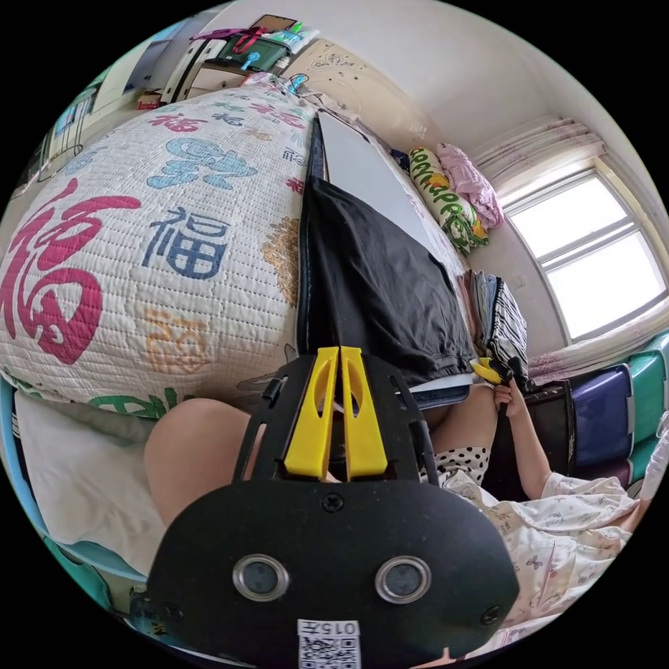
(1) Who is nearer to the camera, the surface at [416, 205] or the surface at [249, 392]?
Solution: surface at [249, 392]
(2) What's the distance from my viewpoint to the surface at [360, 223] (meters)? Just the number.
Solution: 0.432
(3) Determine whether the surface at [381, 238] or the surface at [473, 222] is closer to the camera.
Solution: surface at [381, 238]
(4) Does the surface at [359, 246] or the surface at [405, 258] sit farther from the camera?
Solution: surface at [405, 258]
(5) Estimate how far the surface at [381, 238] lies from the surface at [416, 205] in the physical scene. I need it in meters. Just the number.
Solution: 1.066
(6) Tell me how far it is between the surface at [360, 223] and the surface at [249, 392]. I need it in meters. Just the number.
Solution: 0.429
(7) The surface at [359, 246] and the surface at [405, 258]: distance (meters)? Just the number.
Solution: 0.220
